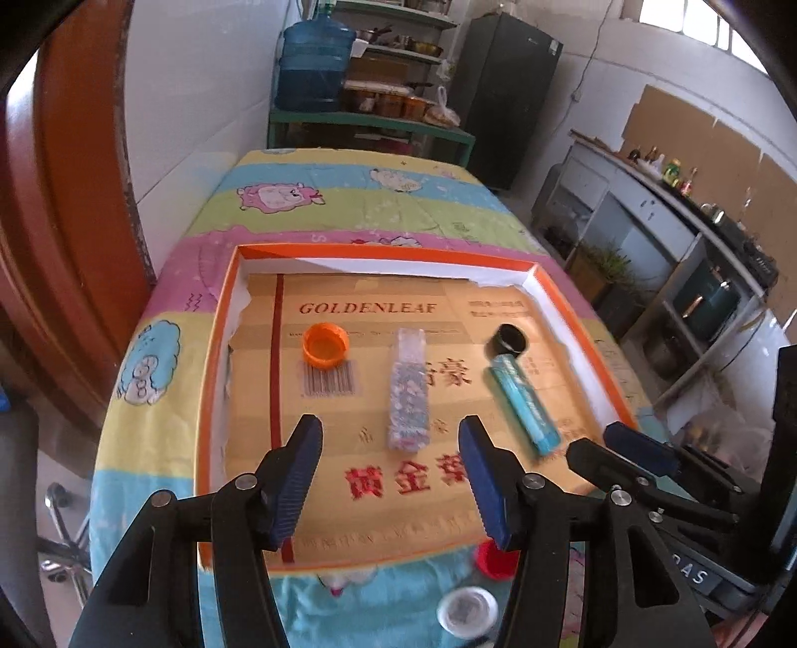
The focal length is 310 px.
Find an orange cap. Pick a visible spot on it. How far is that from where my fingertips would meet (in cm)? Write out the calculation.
Where the fingertips would meet: pixel (392, 421), depth ≈ 13.1 cm
Orange cap: pixel (325, 343), depth ≈ 20.1 cm
Forward = object depth − fingertip depth = 20.1 − 13.1 = 7.0 cm
Right of the fingertips ≈ -4.5 cm
Down from the fingertips ≈ -3.4 cm
Distance = √(forward² + right² + down²) = √(7.0² + (-4.5)² + (-3.4)²) = 9.0 cm
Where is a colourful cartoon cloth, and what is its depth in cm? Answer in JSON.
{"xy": [308, 194], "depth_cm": 37.5}
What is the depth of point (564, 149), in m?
1.671
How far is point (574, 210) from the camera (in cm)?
132.5
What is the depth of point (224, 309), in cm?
18.6
